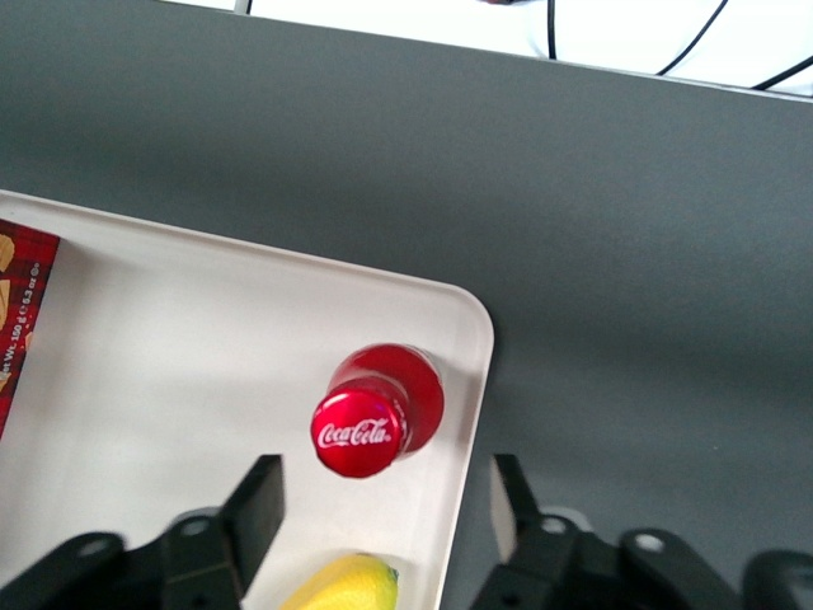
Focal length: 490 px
How far is it from the fingertips to the coke bottle near (377, 413), in centimetres?
2.7 centimetres
